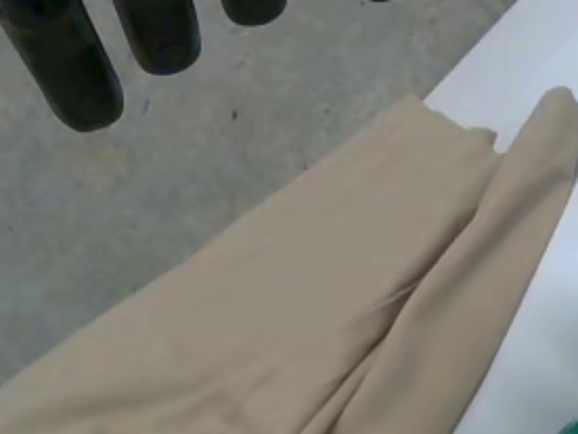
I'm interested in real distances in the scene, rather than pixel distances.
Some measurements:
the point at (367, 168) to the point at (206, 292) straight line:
10.2 centimeters
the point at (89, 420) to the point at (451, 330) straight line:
17.4 centimeters
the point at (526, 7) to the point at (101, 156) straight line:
33.9 centimeters
